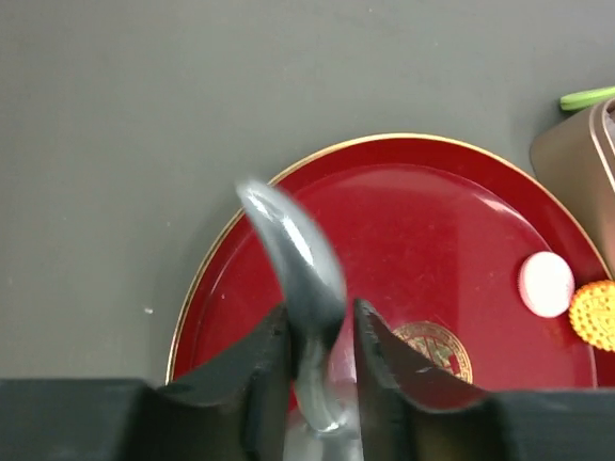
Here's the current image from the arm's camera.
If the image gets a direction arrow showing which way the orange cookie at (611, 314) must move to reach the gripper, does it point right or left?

Left

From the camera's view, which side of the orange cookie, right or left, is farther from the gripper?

Right

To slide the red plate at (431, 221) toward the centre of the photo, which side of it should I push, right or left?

Right

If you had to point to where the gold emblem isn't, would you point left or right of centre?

Left

